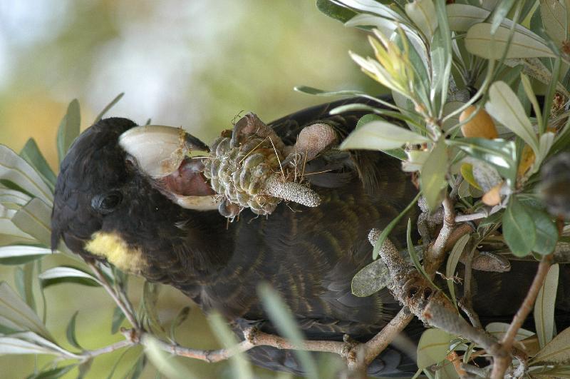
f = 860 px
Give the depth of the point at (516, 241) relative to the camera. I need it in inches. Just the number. 22.8
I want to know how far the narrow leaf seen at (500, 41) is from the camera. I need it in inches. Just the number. 25.2
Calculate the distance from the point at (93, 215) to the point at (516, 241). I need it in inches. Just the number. 18.4
